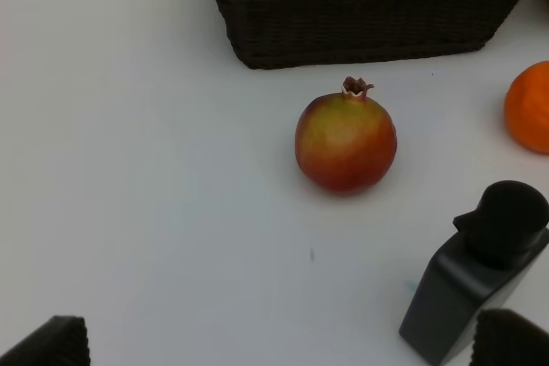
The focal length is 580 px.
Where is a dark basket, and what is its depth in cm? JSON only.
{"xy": [294, 8], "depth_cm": 46.9}
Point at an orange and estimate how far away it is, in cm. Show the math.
Pixel: (536, 98)
Opposite edges: (536, 64), (536, 151)
Apparent size = 151 - 64 = 87 px
True size ~ 7.0 cm
Distance = focal length * true size / apparent size = 580 * 7.0 / 87 = 46.7 cm
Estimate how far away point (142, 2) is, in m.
0.586
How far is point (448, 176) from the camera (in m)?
0.472
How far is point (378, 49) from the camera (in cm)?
53.1
